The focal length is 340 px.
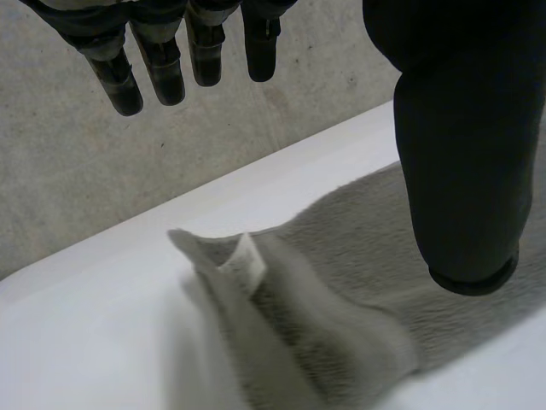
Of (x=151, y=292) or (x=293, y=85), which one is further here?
(x=293, y=85)

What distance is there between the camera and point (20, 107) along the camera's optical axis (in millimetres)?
521

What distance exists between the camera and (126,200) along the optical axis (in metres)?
0.616

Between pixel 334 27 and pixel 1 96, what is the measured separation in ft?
1.979

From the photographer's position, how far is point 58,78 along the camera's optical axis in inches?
20.86

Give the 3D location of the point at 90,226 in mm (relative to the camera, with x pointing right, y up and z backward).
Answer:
(-332, -34, -604)

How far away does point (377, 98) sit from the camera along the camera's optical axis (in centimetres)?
76.2

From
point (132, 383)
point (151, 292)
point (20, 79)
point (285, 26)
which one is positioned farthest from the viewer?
point (285, 26)

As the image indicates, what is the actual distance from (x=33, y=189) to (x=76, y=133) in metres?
0.117

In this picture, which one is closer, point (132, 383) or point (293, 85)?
point (132, 383)

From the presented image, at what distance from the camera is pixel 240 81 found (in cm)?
63.8

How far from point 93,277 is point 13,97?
1.028 feet

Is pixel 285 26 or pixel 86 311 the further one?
pixel 285 26

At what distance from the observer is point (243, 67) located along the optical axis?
635 mm

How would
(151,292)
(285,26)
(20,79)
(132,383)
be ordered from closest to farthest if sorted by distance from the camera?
(132,383), (151,292), (20,79), (285,26)

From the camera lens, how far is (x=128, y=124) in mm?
585

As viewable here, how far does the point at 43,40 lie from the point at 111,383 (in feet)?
1.681

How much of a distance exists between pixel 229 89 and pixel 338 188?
32.5 cm

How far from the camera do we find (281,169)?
58.1 cm

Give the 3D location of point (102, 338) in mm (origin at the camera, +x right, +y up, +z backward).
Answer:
(-177, -136, -344)

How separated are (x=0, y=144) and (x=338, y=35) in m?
0.642

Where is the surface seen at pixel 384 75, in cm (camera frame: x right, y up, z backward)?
(25.0, 29.9, -75.4)

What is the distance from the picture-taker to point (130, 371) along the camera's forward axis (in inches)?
11.57
